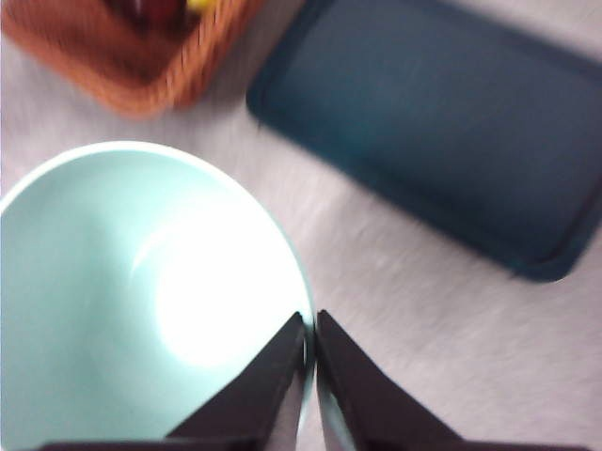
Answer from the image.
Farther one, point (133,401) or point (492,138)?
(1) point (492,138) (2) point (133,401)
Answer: (1)
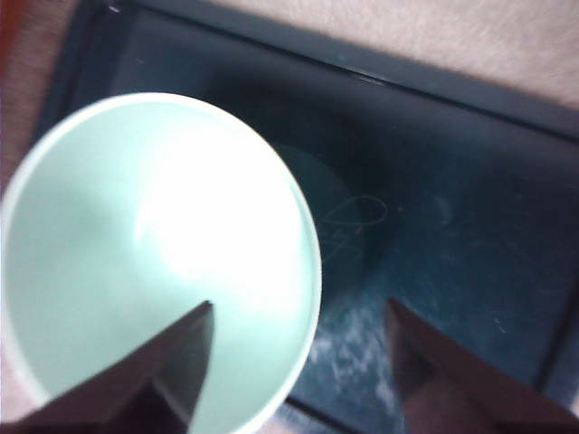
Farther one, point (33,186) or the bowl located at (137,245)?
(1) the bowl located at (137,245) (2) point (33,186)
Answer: (1)
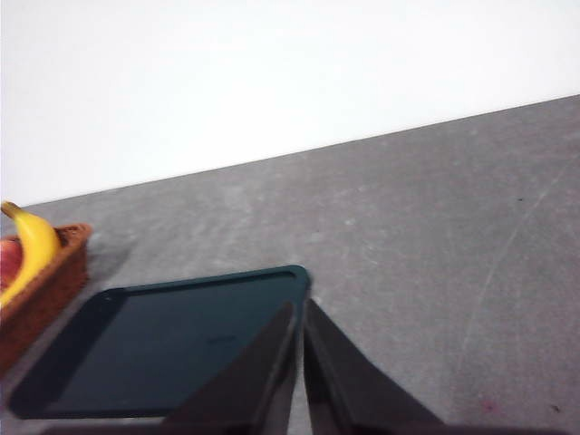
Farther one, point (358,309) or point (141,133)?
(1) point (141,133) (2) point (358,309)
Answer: (1)
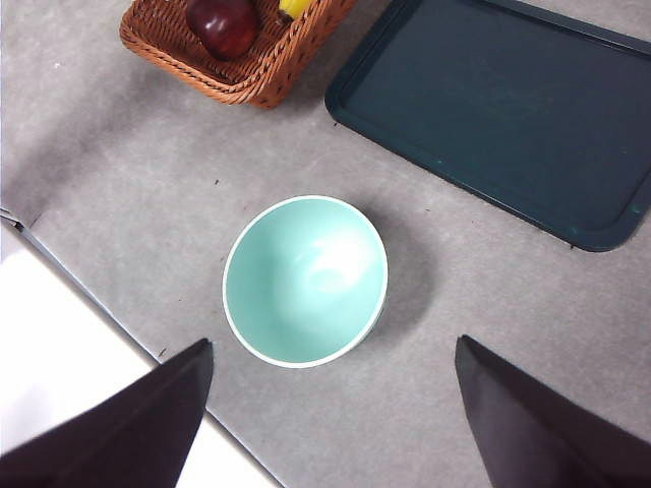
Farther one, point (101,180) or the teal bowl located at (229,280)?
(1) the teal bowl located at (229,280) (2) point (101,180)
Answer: (2)
